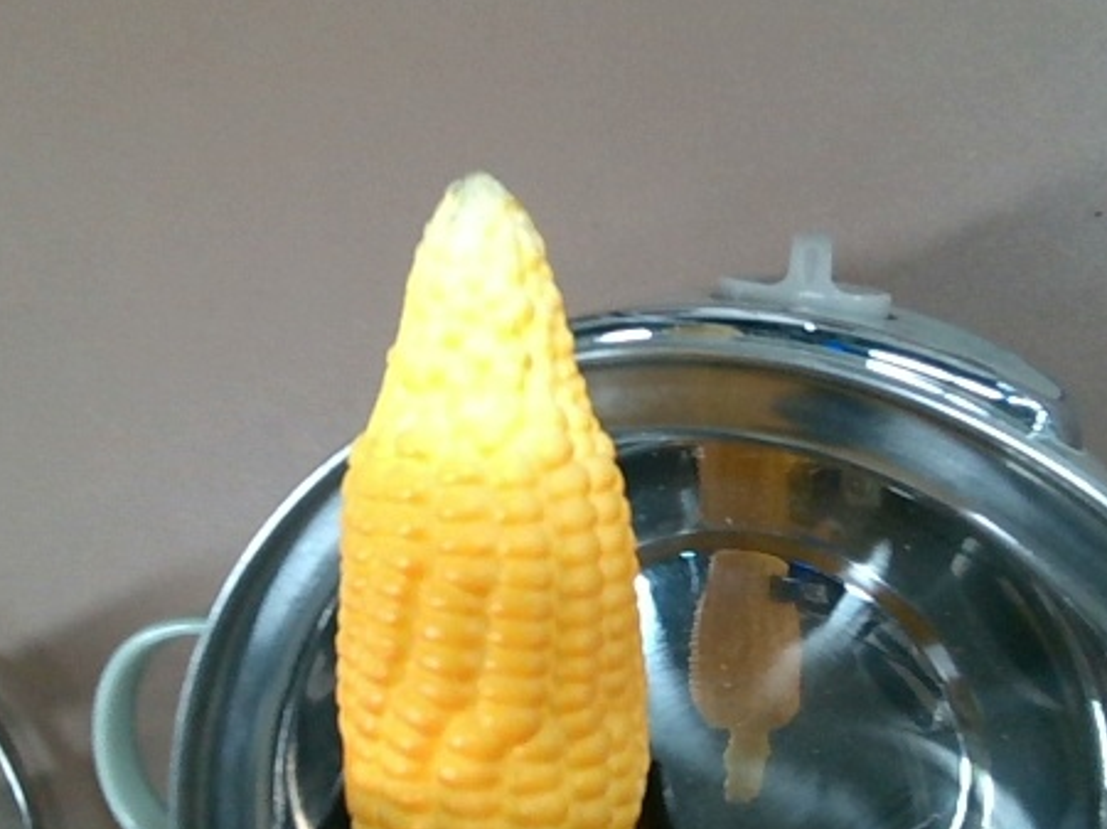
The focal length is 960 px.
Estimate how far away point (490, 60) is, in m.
0.328
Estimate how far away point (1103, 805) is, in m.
0.175
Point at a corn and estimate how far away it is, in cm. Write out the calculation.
Position in the image: (495, 739)
Endpoints: (340, 616), (635, 606)
Span in pixels = sqrt((635 - 340)^2 + (616 - 606)^2) = 295 px
Real span ≈ 3.9 cm
Distance from the camera = focal length * real span / span in pixels = 960 * 3.9 / 295 = 12.7 cm
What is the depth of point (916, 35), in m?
0.282
